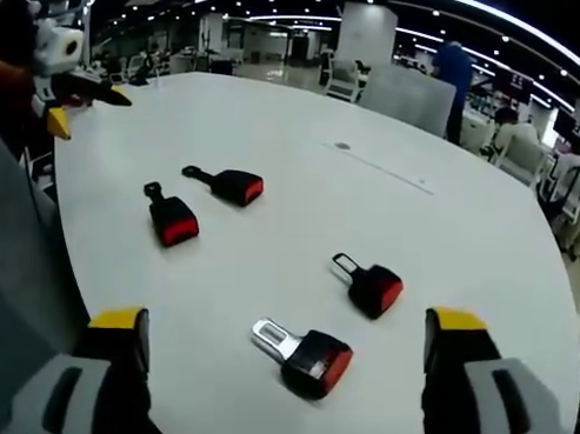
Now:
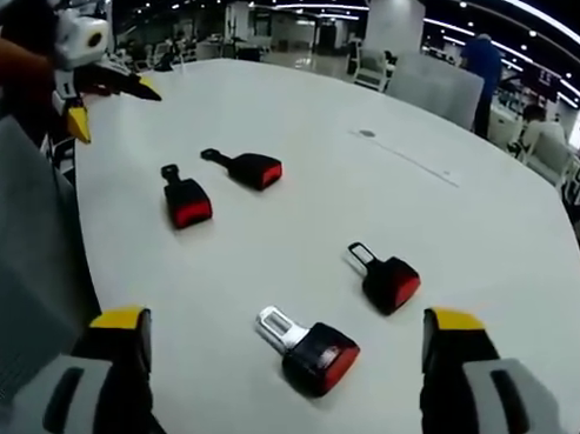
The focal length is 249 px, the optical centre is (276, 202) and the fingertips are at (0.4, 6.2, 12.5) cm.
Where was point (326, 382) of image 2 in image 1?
[325, 385]
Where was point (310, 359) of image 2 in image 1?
[307, 365]
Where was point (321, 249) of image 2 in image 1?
[305, 262]
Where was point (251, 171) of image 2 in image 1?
[233, 187]
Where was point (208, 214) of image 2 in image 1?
[195, 232]
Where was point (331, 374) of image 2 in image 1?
[329, 377]
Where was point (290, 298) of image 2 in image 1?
[279, 309]
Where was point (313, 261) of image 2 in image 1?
[299, 273]
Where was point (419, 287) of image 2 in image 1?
[402, 291]
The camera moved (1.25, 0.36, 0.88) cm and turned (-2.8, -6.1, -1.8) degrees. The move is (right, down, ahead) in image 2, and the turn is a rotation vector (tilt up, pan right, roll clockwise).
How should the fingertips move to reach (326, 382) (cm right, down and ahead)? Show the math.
Match in image 1: (325, 385)
Lens distortion: large, but it mostly cancels out here
Corrected for the turn = (325, 385) rotated by (2.8, 6.1, 1.8) degrees = (345, 373)
Parallax in x = 345 − 326 = 19 px
Pixels from centre = 345 − 276 = 69 px
Depth = (focal length × move right − pixels from centre × move ahead) / parallax = (249 × 1.25 − 69 × 0.88) / 19 = (311.25 − 60.72) / 19 = 250.53 / 19 = 13.2 cm
Right of the camera ≈ 3.3 cm
Down from the camera ≈ 12.1 cm
Offset = (right, down, depth) − fingertips = (3.3, 12.1, 13.2) − (0.4, 6.2, 12.5) = (2.9, 5.9, 0.7) cm
Is that point where the fingertips would close? no
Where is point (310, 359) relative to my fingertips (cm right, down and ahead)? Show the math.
Match in image 1: (307, 365)
Lens distortion: large, but it mostly cancels out here
Corrected for the turn = (307, 365) rotated by (2.8, 6.1, 1.8) degrees = (328, 352)
Parallax in x = 328 − 310 = 18 px
Pixels from centre = 328 − 276 = 52 px
Depth = (focal length × move right − pixels from centre × move ahead) / parallax = (249 × 1.25 − 52 × 0.88) / 18 = (311.25 − 45.76) / 18 = 265.49 / 18 = 14.7 cm
Right of the camera ≈ 2.3 cm
Down from the camera ≈ 10.9 cm
Offset = (right, down, depth) − fingertips = (2.3, 10.9, 14.7) − (0.4, 6.2, 12.5) = (1.9, 4.7, 2.2) cm
Is that point where the fingertips would close? no
